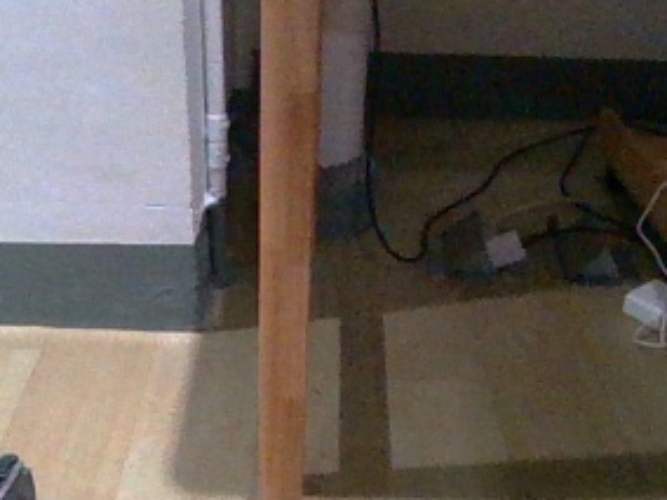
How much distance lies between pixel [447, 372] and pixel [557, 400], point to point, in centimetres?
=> roughly 12 cm
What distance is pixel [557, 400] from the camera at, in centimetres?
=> roughly 99 cm
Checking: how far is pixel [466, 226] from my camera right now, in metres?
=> roughly 1.28 m
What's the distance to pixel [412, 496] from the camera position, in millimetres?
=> roughly 851 mm
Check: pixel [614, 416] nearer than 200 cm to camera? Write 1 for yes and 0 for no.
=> 1
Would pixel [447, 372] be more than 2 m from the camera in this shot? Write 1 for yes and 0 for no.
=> 0
